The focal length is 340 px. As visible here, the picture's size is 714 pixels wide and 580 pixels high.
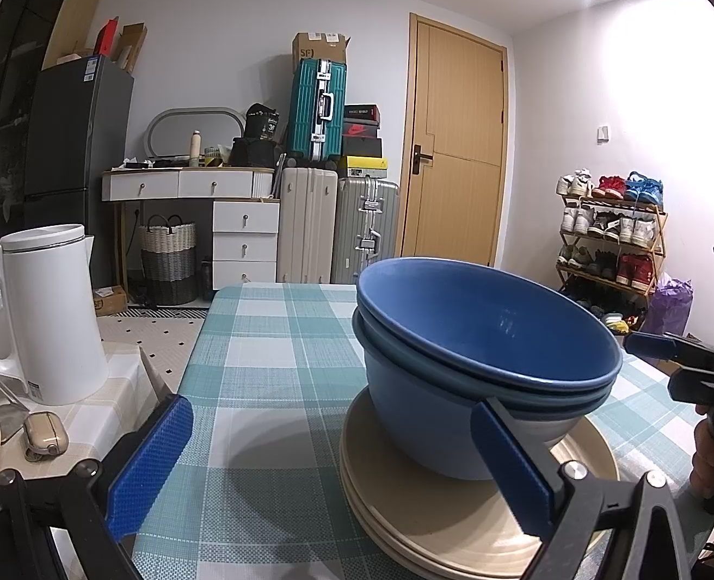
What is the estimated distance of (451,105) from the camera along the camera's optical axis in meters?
2.78

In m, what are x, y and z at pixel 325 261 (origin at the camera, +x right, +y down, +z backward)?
(-0.198, -0.182, -2.107)

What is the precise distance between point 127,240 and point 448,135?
9.544 feet

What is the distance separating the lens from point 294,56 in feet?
7.03

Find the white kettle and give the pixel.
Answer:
(45, 316)

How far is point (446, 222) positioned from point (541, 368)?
304.4cm

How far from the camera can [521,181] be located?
314.4 centimetres

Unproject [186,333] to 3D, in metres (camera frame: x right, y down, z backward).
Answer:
(-0.943, 0.241, -1.665)

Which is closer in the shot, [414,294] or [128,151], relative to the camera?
[414,294]

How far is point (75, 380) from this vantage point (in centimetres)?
37.1

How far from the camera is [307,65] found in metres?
1.98

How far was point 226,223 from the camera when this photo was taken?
1899 millimetres

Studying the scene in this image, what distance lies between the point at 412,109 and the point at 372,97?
39.1cm

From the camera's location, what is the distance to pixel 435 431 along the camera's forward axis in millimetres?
158

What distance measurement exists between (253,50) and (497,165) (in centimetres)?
257.5

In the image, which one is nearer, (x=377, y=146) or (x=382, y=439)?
(x=382, y=439)

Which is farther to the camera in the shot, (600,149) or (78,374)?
(600,149)

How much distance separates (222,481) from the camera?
0.684 feet
